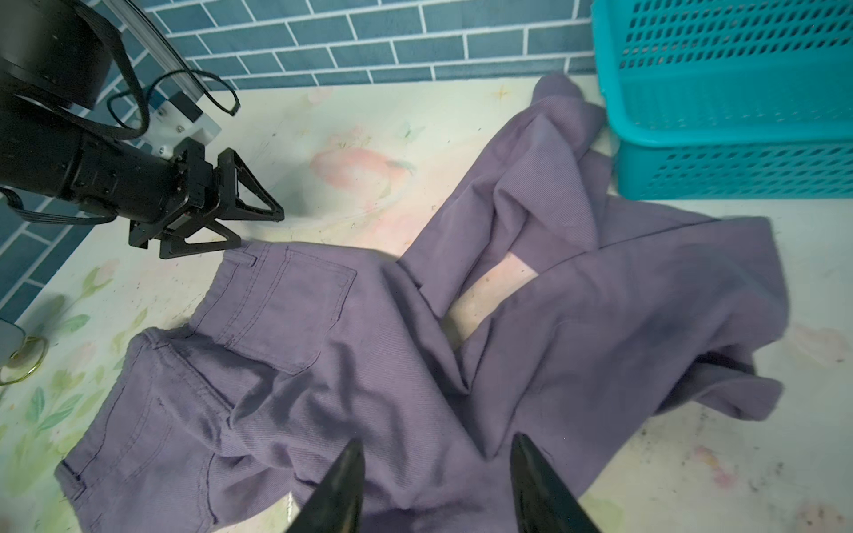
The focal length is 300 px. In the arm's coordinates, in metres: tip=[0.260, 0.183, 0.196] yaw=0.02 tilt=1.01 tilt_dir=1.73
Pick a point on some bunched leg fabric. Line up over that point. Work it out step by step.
Bunched leg fabric: at (369, 346)
Going straight down, the gripper lands at: (476, 456)
Offset right in the image: about -0.096 m
Offset up in the image: about 0.088 m
Image right, in the arm's axes = (cos(yaw), sin(yaw)) = (cos(0.02), sin(0.02)) = (1.000, 0.020)
Image up, in the arm's axes = (-sin(yaw), cos(yaw)) = (-0.020, 1.000)
Move = offset right * image right + offset up * image up = -0.096 * (1.000, 0.020) + 0.088 * (-0.020, 1.000) = (-0.098, 0.086) m
Target = tip + move = (0.260, 0.183) + (-0.098, 0.086) = (0.162, 0.269) m
Length of the move = sqrt((-0.098)^2 + 0.086^2) = 0.130 m
Lined up before the move (within 0.02 m)? 0.130 >= 0.02, so no
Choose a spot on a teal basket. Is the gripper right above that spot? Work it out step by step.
Teal basket: at (738, 170)
Going straight down, the gripper lands at: (476, 456)
Offset right in the image: about 0.244 m
Offset up in the image: about 0.198 m
Image right, in the arm's axes = (cos(yaw), sin(yaw)) = (cos(0.02), sin(0.02)) = (1.000, 0.020)
Image up, in the arm's axes = (-sin(yaw), cos(yaw)) = (-0.020, 1.000)
Move = offset right * image right + offset up * image up = 0.244 * (1.000, 0.020) + 0.198 * (-0.020, 1.000) = (0.240, 0.203) m
Target = tip + move = (0.260, 0.183) + (0.240, 0.203) = (0.500, 0.386) m
Length of the move = sqrt(0.240^2 + 0.203^2) = 0.314 m
Lined up (within 0.02 m)? 0.314 >= 0.02, so no
